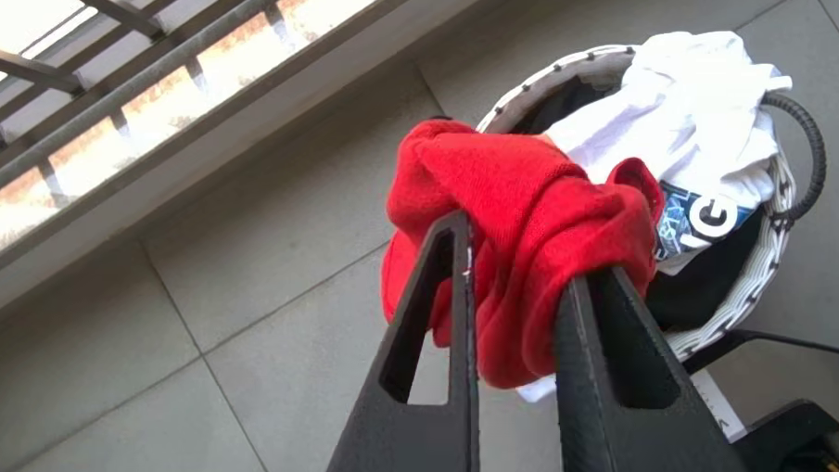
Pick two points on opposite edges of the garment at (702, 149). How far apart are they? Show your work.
Physical size ≈ 21.1 cm
Edge pixels: (632, 63), (753, 210)
Size in pixels = sqrt((753 - 632)^2 + (210 - 63)^2) = 190 px
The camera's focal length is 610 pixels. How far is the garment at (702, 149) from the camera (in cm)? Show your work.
Distance = focal length * physical size / size in pixels = 610 * 21.1 / 190 = 67.7 cm
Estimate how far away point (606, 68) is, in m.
0.711
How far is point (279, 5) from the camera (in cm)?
83.1
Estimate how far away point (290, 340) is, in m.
1.146
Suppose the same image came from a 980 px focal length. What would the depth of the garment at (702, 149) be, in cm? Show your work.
Distance = focal length * physical size / size in pixels = 980 * 21.1 / 190 = 108.8 cm
